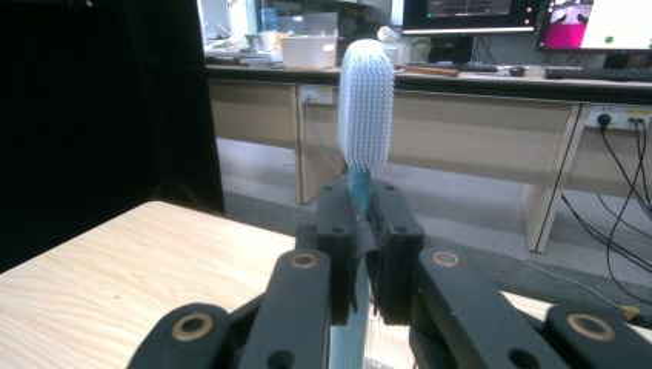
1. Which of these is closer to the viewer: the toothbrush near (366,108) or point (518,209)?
the toothbrush near (366,108)
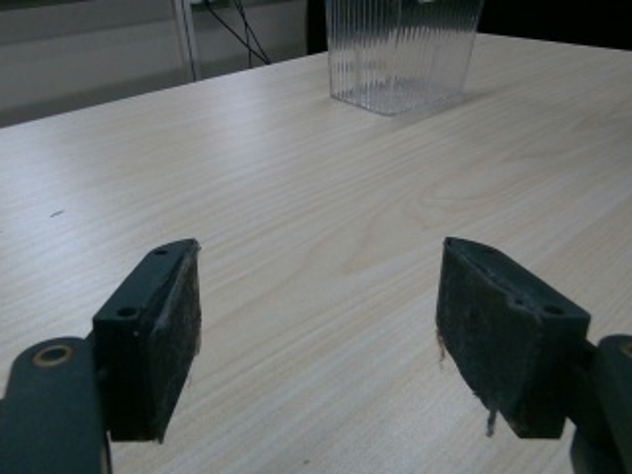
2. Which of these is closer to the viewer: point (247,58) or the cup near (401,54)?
the cup near (401,54)
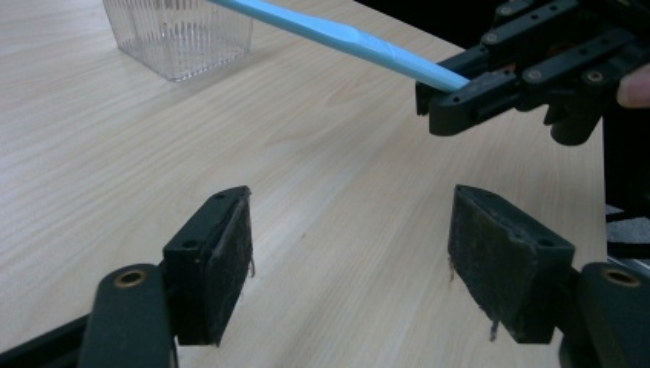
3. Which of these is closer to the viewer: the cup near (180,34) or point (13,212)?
point (13,212)
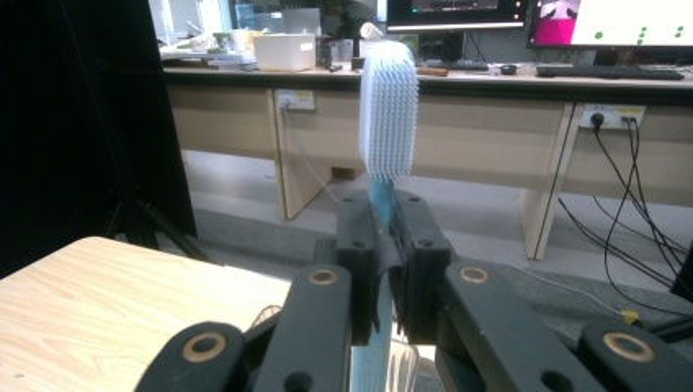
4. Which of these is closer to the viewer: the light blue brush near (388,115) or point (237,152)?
the light blue brush near (388,115)
